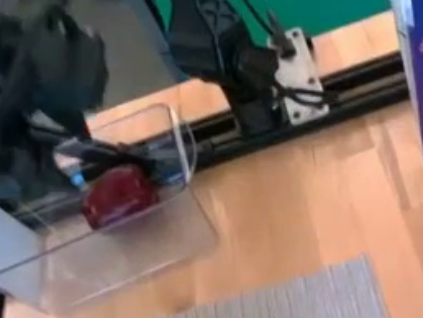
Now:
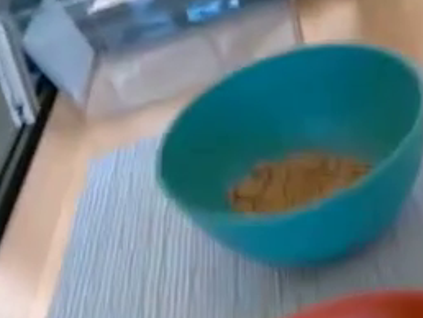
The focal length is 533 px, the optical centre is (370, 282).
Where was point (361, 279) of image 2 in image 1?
out of view
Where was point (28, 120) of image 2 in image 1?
out of view
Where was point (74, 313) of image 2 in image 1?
out of view
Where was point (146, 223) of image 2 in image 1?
out of view
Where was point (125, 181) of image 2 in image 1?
out of view
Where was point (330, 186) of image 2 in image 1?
out of view
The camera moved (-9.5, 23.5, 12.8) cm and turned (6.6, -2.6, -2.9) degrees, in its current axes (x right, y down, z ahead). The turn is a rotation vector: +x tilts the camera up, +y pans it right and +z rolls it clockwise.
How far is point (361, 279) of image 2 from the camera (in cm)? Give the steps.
Match in image 1: out of view, so can't triangulate
Estimated depth ≈ 30.0 cm
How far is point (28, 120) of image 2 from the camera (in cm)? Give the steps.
Match in image 1: out of view, so can't triangulate
Estimated depth ≈ 51.1 cm
